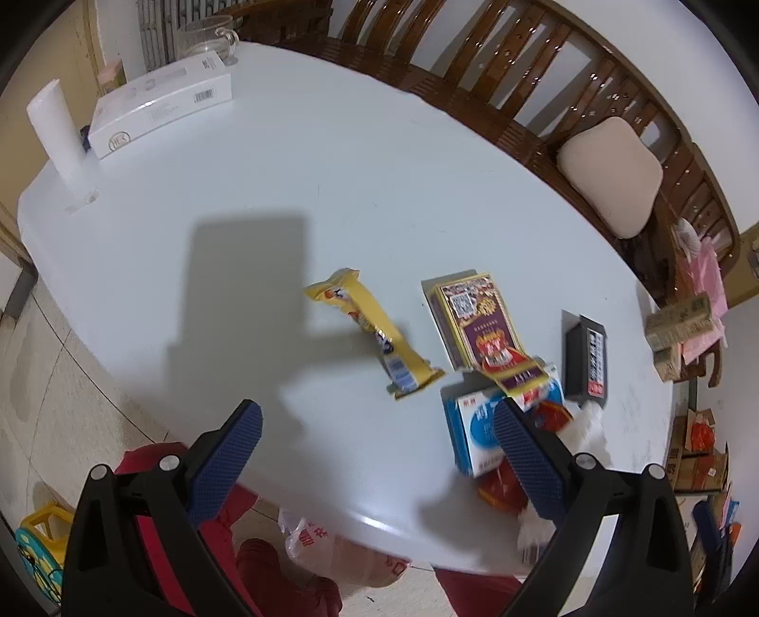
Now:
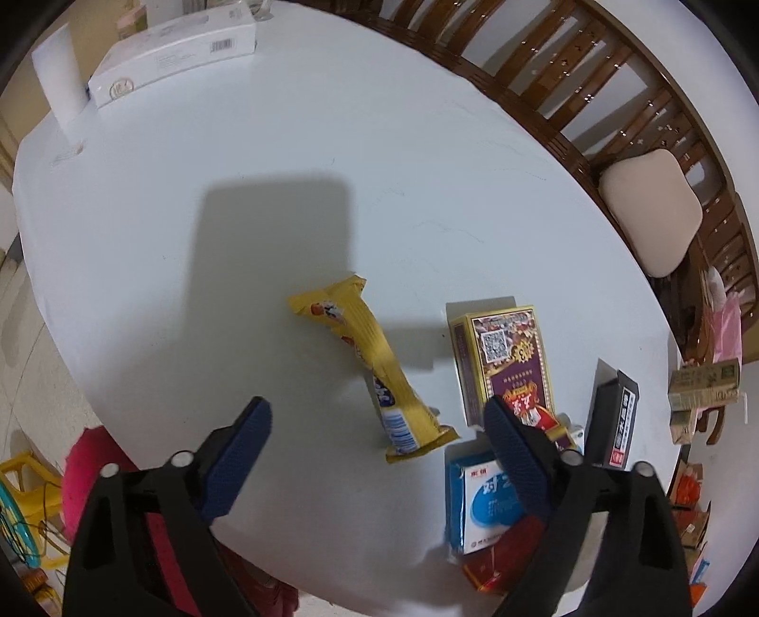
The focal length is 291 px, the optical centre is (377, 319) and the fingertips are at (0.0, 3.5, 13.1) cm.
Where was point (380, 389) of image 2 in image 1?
[382, 342]
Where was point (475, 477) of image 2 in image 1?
[467, 406]
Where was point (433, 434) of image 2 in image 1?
[428, 374]
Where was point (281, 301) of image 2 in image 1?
[297, 293]
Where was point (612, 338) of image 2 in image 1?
[575, 293]
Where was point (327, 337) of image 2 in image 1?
[338, 313]
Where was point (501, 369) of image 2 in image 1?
[471, 321]
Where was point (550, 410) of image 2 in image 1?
[519, 350]
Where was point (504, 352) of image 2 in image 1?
[471, 309]
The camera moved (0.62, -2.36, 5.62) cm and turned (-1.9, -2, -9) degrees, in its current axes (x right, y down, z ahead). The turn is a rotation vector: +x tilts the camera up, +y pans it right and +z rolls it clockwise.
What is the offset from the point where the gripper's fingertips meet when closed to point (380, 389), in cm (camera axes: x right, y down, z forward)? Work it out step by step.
Same point in image 1: (382, 342)
Lens distortion: small
Without the rotation = (382, 342) rotated by (1.9, 2, 9) degrees = (389, 334)
Parallax in y = 334 - 389 = -55 px
Pixels from centre = 334 - 319 = 15 px
Depth = (focal length · move down - pixels from centre · move ahead) / parallax = (291 · (-2.36) - 15 · 5.62) / (-55) = (-686.76 - 84.3) / (-55) = -771.06 / (-55) = 14.0 cm
Right of the camera = (x - centre x) · depth / focal length = (380 - 377) · 14.0 / 291 = 0.1 cm
Down from the camera = (y - centre y) · depth / focal length = (389 - 319) · 14.0 / 291 = 3.4 cm
Offset = (right, down, depth) - fingertips = (0.1, 3.4, 14.0) - (0.0, 3.5, 13.1) = (0.1, -0.1, 0.9) cm
Between the fingers? maybe
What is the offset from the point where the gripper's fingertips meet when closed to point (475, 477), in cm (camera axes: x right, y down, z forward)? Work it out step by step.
Same point in image 1: (467, 406)
Lens distortion: too large to triangulate
Estimated depth ≈ 14.2 cm
Right of the camera ≈ 5.6 cm
Down from the camera ≈ 9.1 cm
Offset = (right, down, depth) - fingertips = (5.6, 9.1, 14.2) - (0.0, 3.5, 13.1) = (5.6, 5.6, 1.1) cm
Between the fingers? no
